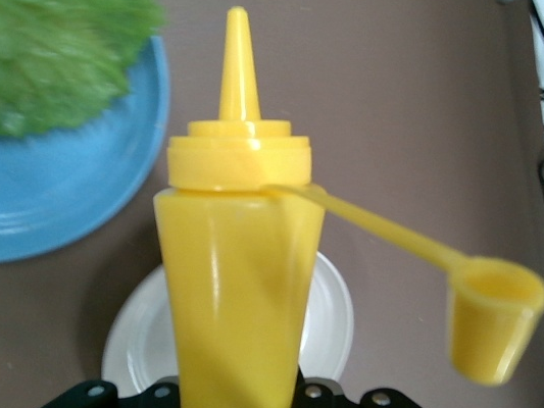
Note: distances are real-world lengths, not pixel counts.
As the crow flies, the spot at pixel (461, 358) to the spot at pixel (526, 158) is 44 centimetres.
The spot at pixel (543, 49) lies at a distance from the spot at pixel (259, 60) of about 32 centimetres.
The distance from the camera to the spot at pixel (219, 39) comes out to 27 centimetres.
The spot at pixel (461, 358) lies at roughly 8 centimetres from the camera.
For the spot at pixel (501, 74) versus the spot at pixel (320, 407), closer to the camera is the spot at pixel (320, 407).
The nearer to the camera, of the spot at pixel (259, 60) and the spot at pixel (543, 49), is the spot at pixel (259, 60).
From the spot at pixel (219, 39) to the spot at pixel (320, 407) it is 24 centimetres.
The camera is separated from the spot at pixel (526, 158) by 43 centimetres.
